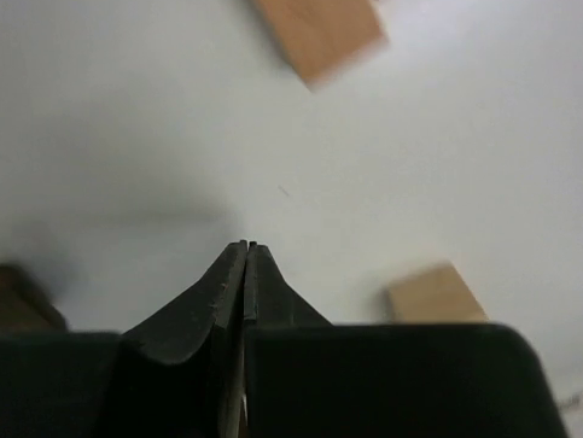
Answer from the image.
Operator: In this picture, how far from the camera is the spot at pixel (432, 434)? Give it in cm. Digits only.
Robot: 3.1
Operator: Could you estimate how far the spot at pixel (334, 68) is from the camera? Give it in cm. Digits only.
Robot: 12.5
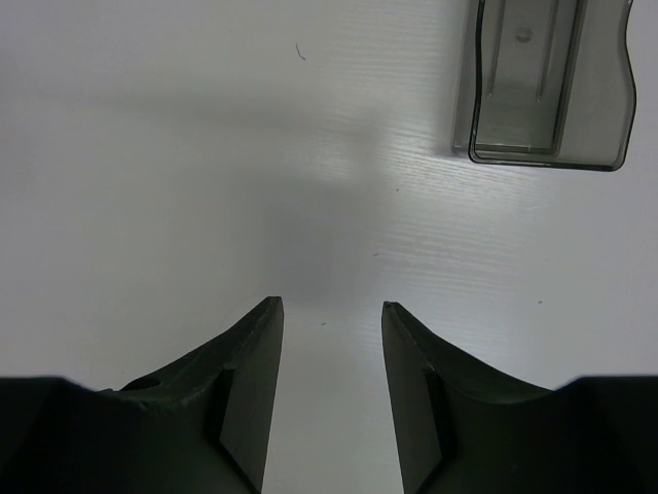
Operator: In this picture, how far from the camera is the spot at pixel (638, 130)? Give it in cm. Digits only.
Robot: 26.0
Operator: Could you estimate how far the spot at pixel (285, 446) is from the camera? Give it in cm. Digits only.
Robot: 33.7
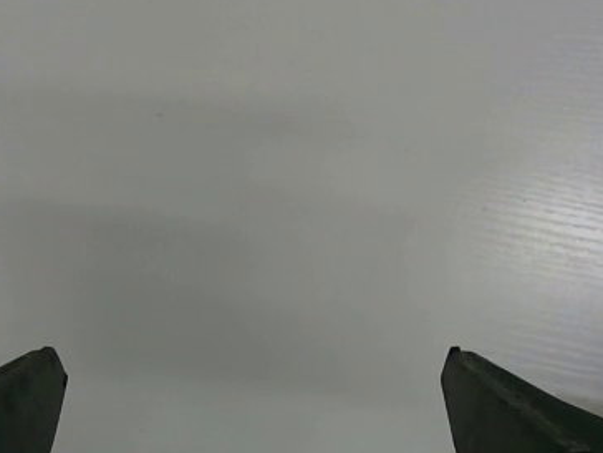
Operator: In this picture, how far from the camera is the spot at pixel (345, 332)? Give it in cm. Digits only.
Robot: 30.8
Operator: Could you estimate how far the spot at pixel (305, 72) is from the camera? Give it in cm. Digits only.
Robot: 30.7
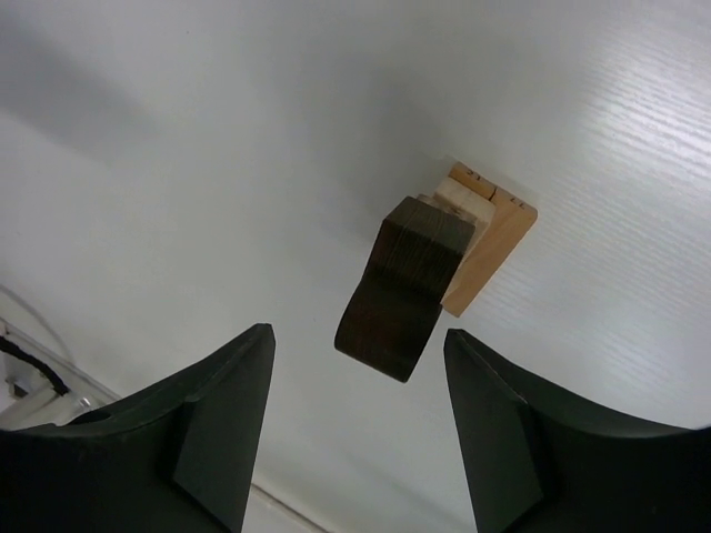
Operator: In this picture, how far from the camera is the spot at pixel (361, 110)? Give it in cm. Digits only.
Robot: 23.8
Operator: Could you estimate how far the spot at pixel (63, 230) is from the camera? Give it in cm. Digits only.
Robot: 37.9
